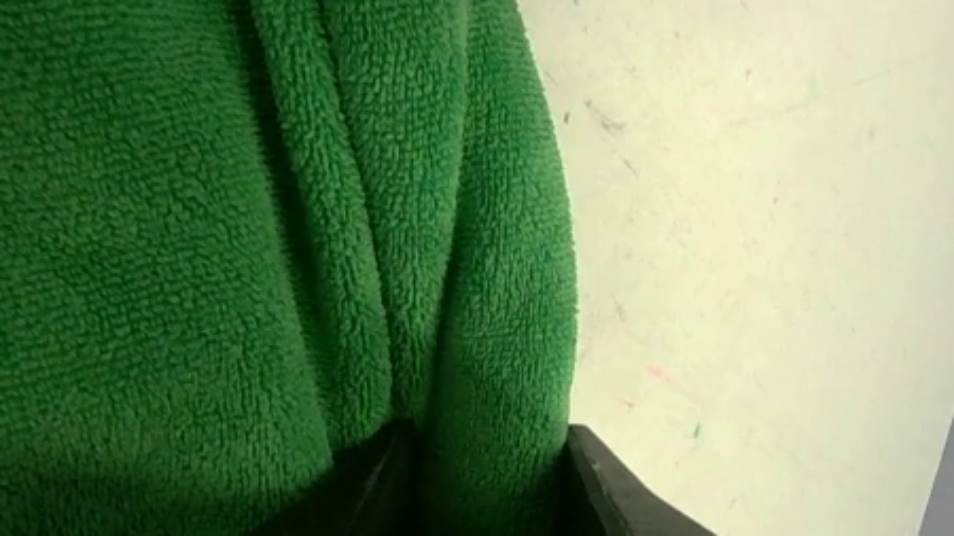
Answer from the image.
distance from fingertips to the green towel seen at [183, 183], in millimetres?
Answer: 69 millimetres
